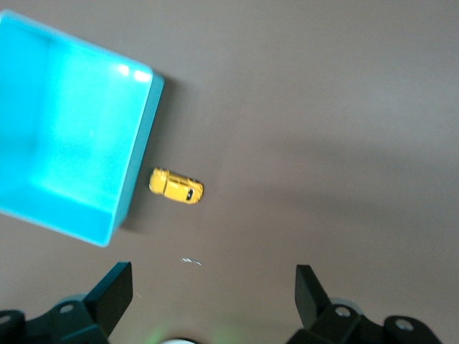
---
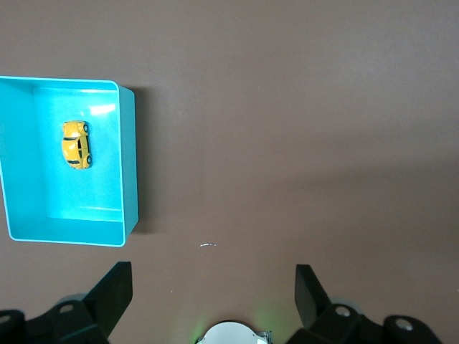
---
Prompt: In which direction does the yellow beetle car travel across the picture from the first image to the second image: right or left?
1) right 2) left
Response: 2)

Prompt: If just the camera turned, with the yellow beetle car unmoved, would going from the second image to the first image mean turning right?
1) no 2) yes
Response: 1)

